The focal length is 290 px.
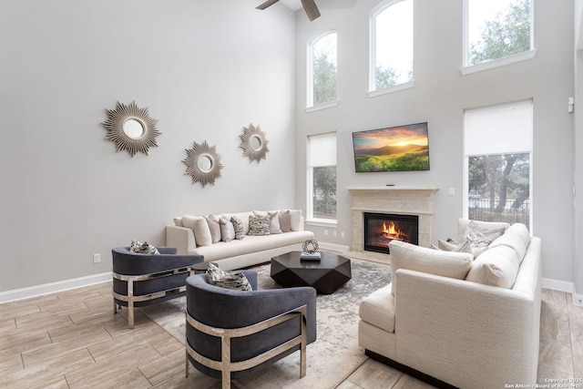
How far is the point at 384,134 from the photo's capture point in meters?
5.64

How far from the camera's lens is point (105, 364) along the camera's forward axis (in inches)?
89.5

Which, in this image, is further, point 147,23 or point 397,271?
point 147,23

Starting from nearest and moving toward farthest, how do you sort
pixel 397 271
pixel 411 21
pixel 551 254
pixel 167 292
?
pixel 397 271, pixel 167 292, pixel 551 254, pixel 411 21

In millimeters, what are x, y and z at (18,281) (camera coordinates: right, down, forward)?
(-3421, 1085, 3633)

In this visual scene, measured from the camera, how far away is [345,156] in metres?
6.33

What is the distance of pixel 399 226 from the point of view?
18.4 feet

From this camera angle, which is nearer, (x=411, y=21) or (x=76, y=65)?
(x=76, y=65)

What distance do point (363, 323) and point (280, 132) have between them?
5.28m

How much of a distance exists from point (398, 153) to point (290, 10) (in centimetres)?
453

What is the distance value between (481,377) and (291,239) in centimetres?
404

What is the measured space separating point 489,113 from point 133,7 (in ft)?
19.1

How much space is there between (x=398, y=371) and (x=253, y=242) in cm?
322

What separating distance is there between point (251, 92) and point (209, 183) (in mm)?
2247

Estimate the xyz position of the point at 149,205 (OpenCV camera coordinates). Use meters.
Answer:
(-2.33, 0.18, 4.77)

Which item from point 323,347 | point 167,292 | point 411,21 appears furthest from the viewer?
point 411,21

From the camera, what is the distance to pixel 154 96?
15.8 feet

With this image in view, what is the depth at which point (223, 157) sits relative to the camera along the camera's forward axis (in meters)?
5.79

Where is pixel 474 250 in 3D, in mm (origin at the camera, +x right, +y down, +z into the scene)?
(1575, 487, 2498)

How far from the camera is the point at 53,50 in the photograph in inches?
151

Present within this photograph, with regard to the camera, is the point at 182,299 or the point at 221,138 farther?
the point at 221,138

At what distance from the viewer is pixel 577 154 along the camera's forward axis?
3387mm

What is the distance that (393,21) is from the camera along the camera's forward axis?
5.69 meters
